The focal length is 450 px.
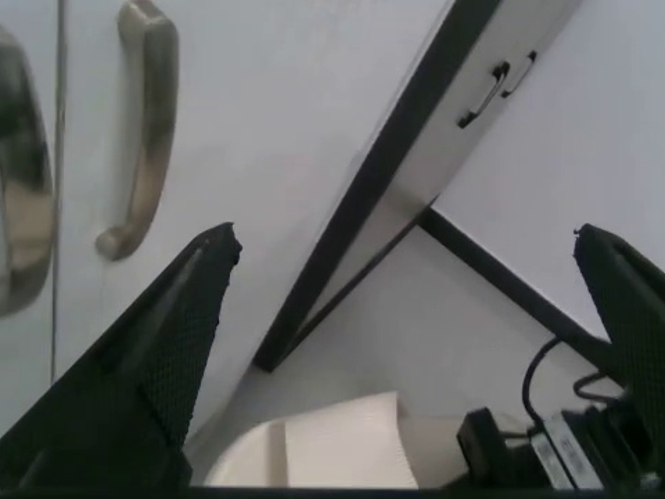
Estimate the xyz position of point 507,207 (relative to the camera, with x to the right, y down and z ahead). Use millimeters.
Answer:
(447, -107, 1119)

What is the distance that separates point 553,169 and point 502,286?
0.362 meters

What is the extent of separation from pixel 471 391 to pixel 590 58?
77.1cm

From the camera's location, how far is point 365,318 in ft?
3.442

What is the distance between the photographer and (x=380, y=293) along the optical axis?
1.113 meters

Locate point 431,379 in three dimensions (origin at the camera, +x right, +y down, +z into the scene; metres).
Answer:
(0.226, 0.298, 1.012)

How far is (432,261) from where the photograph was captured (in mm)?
1306

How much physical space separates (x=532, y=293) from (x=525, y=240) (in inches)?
6.34

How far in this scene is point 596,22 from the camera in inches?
33.53

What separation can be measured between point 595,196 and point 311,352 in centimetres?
73.8

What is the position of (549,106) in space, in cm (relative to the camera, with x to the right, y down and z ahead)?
(48.1, -31.8, 96.5)

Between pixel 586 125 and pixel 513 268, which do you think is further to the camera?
pixel 513 268

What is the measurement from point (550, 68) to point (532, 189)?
27.7 cm

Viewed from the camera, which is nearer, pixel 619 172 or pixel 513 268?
pixel 619 172

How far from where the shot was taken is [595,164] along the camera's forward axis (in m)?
0.970

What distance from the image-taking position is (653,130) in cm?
88.5

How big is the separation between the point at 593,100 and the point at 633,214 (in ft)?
0.912

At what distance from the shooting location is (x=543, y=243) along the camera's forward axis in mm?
1111

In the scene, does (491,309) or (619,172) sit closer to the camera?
(619,172)

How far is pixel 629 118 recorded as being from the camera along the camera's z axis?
0.897 m

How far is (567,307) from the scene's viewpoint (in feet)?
3.784
